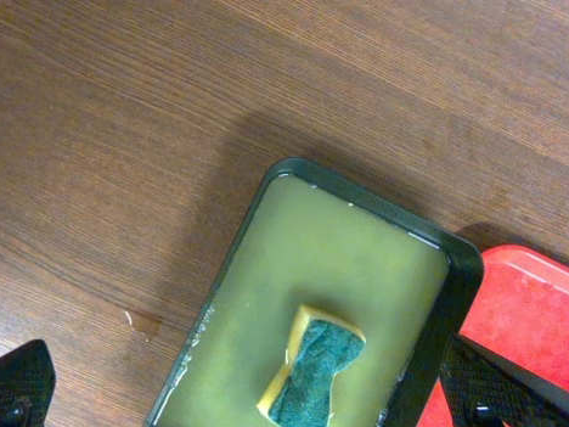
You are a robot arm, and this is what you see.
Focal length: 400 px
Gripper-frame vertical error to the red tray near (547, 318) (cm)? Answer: Down 15.7 centimetres.
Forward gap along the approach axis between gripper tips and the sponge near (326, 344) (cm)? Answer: 16.0 centimetres.
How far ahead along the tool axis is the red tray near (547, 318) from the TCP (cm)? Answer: 20.2 centimetres.
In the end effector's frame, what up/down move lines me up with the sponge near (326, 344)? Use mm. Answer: Down 148 millimetres.
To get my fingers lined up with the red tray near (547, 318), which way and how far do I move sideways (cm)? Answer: Right 26.2 centimetres.
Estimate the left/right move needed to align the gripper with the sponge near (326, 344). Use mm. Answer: Right 59 millimetres.
